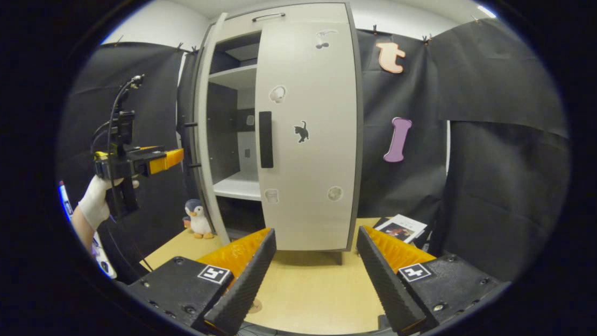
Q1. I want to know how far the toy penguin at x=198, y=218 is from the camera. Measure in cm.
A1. Approximately 65.5 cm

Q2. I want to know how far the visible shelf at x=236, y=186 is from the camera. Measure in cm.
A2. Approximately 61.3 cm

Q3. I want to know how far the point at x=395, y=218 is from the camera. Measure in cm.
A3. Approximately 64.9 cm

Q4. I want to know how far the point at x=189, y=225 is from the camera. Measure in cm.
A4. Approximately 73.5 cm

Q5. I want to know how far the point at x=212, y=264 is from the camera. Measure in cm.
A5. Approximately 8.2 cm

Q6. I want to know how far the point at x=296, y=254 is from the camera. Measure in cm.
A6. Approximately 63.1 cm

